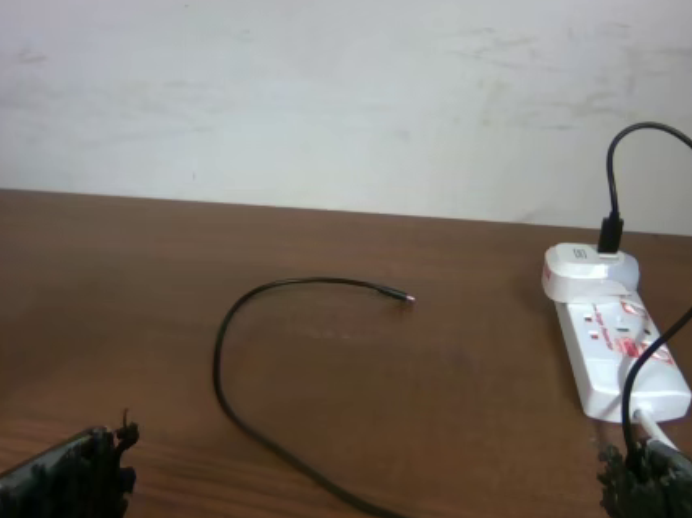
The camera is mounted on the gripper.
Looking through the camera, the spot at (683, 301) is about 0.45 m away.
The image puts the spot at (289, 486) at a depth of 0.30 m.
The z-distance from the camera to the spot at (477, 118) is 0.58 m.
